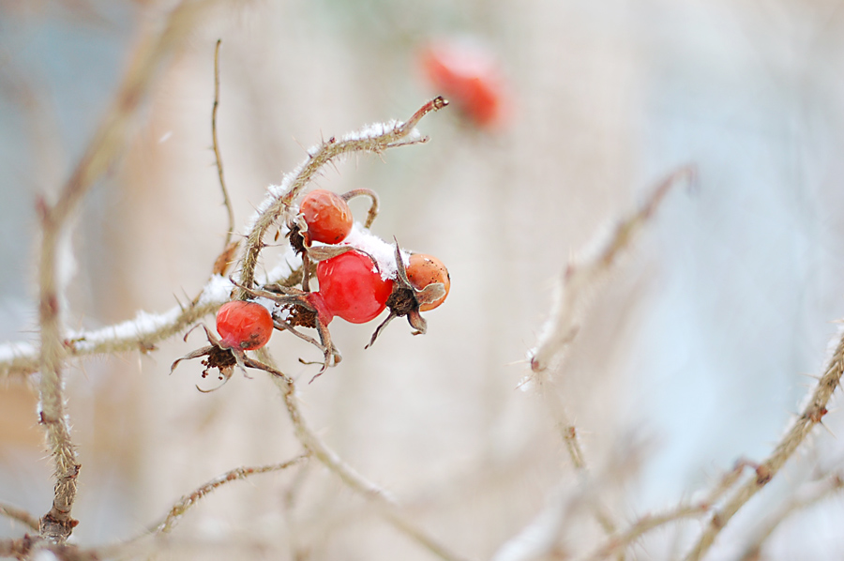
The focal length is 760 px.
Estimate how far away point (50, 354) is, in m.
0.133
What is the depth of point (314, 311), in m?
0.141
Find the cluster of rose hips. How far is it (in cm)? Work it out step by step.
Position in the image: (335, 293)
Edges: (173, 362), (434, 257)
Apparent span = sqrt((434 - 173)**2 + (362 - 257)**2) = 281 px
Actual span ~ 5.2 cm
Depth = focal length * actual span / apparent span = 760 * 5.2 / 281 = 14.1 cm
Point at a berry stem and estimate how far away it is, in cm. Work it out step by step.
Position in the image: (311, 168)
Edges: (236, 294), (441, 97)
Apparent span = sqrt((441 - 236)**2 + (294 - 97)**2) = 284 px
Actual span ~ 4.9 cm
Depth = focal length * actual span / apparent span = 760 * 4.9 / 284 = 13.1 cm
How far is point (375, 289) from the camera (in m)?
0.142
